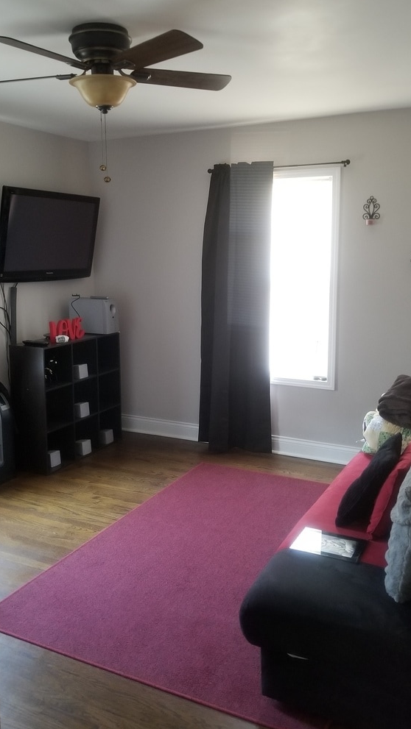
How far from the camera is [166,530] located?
11.1 ft

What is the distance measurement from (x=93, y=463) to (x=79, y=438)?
0.37 meters

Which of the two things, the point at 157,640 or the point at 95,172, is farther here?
the point at 95,172

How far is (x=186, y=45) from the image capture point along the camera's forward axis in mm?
2105

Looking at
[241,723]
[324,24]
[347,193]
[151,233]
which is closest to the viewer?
[241,723]

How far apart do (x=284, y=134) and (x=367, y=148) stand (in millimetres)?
633

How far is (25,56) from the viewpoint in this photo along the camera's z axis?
9.13 feet

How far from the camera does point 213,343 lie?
4.64m

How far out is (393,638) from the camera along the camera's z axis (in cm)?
179

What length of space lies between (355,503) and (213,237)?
272 cm

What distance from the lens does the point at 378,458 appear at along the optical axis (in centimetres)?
246

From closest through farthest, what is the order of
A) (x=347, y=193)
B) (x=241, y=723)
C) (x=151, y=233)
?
(x=241, y=723) < (x=347, y=193) < (x=151, y=233)

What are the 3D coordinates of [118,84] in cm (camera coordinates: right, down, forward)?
(-34, -111, 229)

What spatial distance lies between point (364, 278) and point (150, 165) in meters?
2.00

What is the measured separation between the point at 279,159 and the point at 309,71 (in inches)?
50.6

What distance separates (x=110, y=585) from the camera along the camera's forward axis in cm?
283

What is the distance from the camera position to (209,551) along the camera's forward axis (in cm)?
315

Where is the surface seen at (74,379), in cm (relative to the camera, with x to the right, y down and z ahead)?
(-101, 12, 450)

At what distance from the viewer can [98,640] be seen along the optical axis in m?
2.43

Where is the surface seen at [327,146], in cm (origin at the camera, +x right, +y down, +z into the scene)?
(87, -157, 415)

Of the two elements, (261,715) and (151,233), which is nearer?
(261,715)

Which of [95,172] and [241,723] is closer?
[241,723]

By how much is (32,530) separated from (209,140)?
10.3 feet
